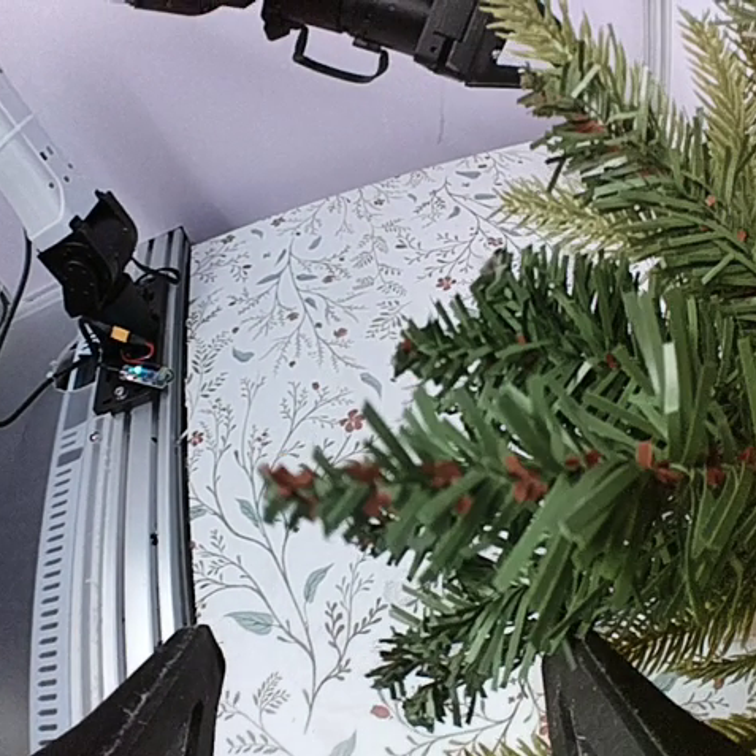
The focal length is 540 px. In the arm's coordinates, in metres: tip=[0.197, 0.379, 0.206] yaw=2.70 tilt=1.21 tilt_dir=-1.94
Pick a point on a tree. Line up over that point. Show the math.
Tree: at (652, 479)
Where the gripper would land: (456, 740)
Error right in the picture: about 0.048 m
Error up in the picture: about 0.011 m
Picture right, in the arm's axes = (cos(yaw), sin(yaw)) = (cos(2.70), sin(2.70)) = (-0.904, 0.427)
Picture up, in the arm's axes = (-sin(yaw), cos(yaw)) = (-0.427, -0.904)
Move = error right * picture right + error up * picture up = 0.048 * (-0.904, 0.427) + 0.011 * (-0.427, -0.904) = (-0.048, 0.011) m
Target = tip + move = (0.197, 0.379) + (-0.048, 0.011) = (0.149, 0.390) m
Length of the move = sqrt((-0.048)^2 + 0.011^2) = 0.049 m
Lined up before the move (within 0.02 m)? 0.049 >= 0.02, so no
